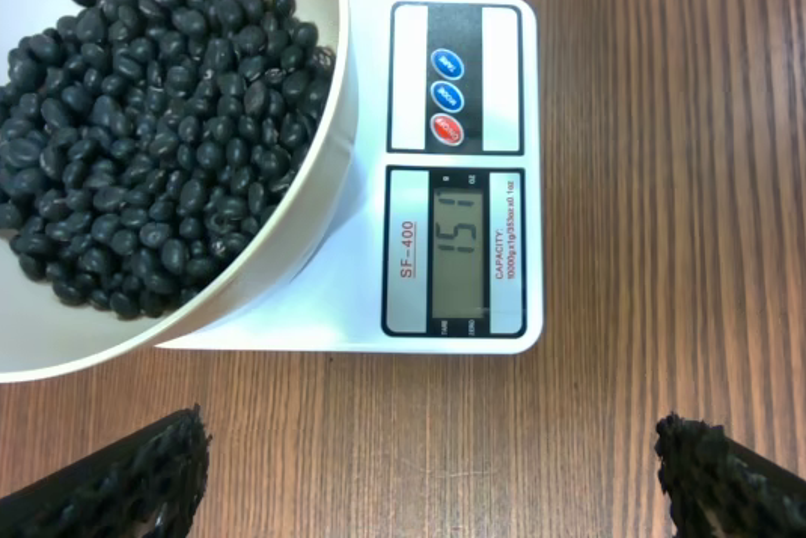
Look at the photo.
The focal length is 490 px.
Prompt: Imagine someone sliding the bowl at column 38, row 339 over to the scale at column 419, row 281. Right or left, in the image?
Response: right

Prompt: Can you confirm whether the display is wider than 5cm?
Response: No.

Prompt: Ignoring left and right, is the bowl at column 38, row 339 up or down from the display in the picture?
Response: down

Prompt: Left or right: which way does the bowl at column 38, row 339 travel to reach the display in this shot?
Response: right

